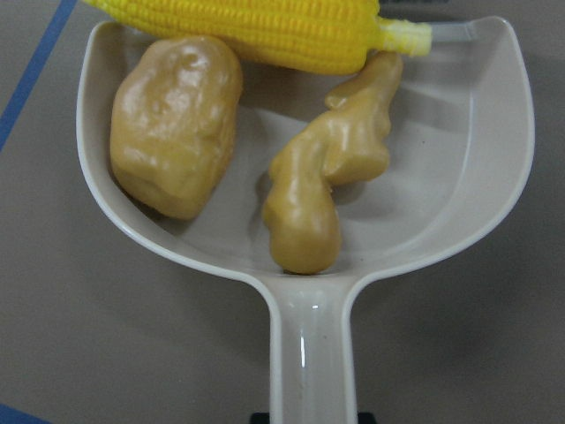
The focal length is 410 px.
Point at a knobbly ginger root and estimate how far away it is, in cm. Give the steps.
Location: (340, 149)
Edges: (275, 261), (391, 53)
Span in pixels = sqrt((391 - 275)**2 + (261 - 53)**2) = 238 px
Actual span ~ 12.7 cm
Distance = focal length * actual span / span in pixels = 410 * 12.7 / 238 = 21.9 cm
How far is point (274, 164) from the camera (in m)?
0.21
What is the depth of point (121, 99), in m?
0.19
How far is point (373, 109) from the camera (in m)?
0.21
